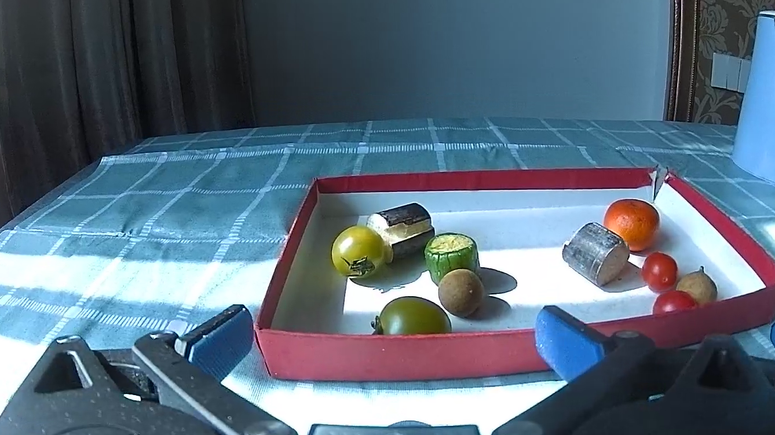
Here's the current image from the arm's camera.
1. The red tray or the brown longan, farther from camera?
red tray
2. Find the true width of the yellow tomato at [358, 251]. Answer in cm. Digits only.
3.5
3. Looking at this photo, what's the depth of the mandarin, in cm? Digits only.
27.6
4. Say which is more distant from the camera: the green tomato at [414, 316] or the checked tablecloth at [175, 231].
checked tablecloth
